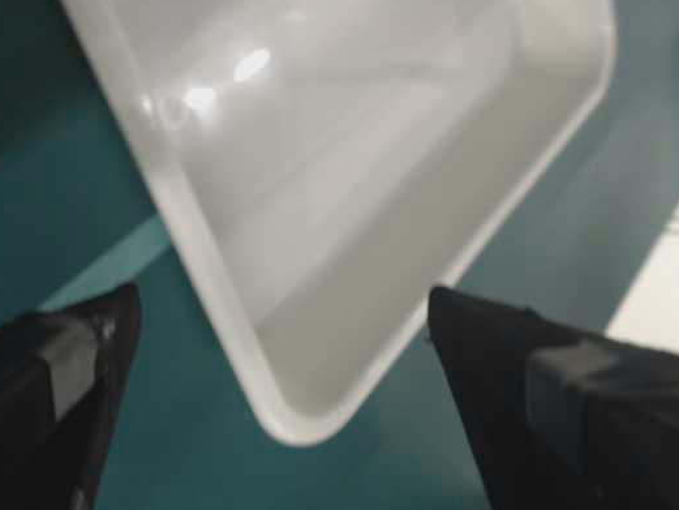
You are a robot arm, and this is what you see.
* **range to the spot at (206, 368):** 27.7cm.
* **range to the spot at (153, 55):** 24.2cm.
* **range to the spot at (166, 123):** 24.9cm.
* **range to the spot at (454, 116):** 37.6cm.
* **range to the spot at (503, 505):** 13.7cm.
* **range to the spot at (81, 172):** 22.8cm.
